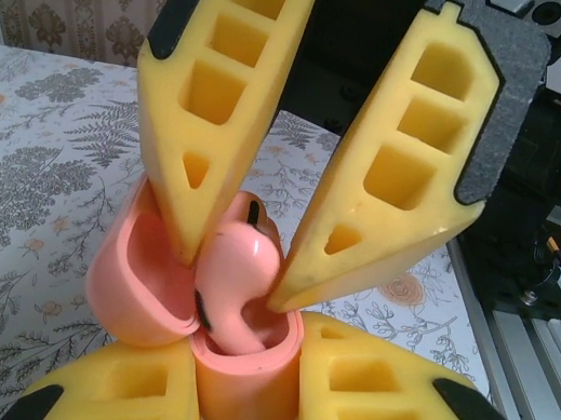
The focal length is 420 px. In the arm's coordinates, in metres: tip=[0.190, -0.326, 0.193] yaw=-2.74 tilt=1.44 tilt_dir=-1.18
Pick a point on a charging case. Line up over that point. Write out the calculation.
Charging case: pixel (246, 385)
Where the gripper would land: (247, 334)
Offset right in the picture ≈ -0.001 m
Offset up in the picture ≈ -0.018 m
Picture right, in the arm's axes = (cos(yaw), sin(yaw)) = (cos(-2.74), sin(-2.74)) = (-0.920, -0.391)
Picture up, in the arm's axes = (-sin(yaw), cos(yaw)) = (0.391, -0.920)
Move = offset right * picture right + offset up * picture up = -0.001 * (-0.920, -0.391) + (-0.018) * (0.391, -0.920) = (-0.006, 0.017) m
Target = tip + move = (0.190, -0.326) + (-0.006, 0.017) = (0.184, -0.309) m
Distance to move = sqrt((-0.006)^2 + 0.017^2) = 0.018 m
Already lined up (within 0.02 m)? 0.018 < 0.02, so yes
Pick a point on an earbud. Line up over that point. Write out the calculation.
Earbud: pixel (236, 272)
Where the gripper would land: (247, 334)
Offset right in the picture ≈ -0.005 m
Offset up in the picture ≈ -0.006 m (measured parallel to the ground, though from here the point appears above the landing spot)
Picture right, in the arm's axes = (cos(yaw), sin(yaw)) = (cos(-2.74), sin(-2.74)) = (-0.920, -0.391)
Picture up, in the arm's axes = (-sin(yaw), cos(yaw)) = (0.391, -0.920)
Move = offset right * picture right + offset up * picture up = -0.005 * (-0.920, -0.391) + (-0.006) * (0.391, -0.920) = (0.002, 0.007) m
Target = tip + move = (0.190, -0.326) + (0.002, 0.007) = (0.192, -0.319) m
Distance to move = sqrt(0.002^2 + 0.007^2) = 0.007 m
Already lined up (within 0.02 m)? 0.007 < 0.02, so yes
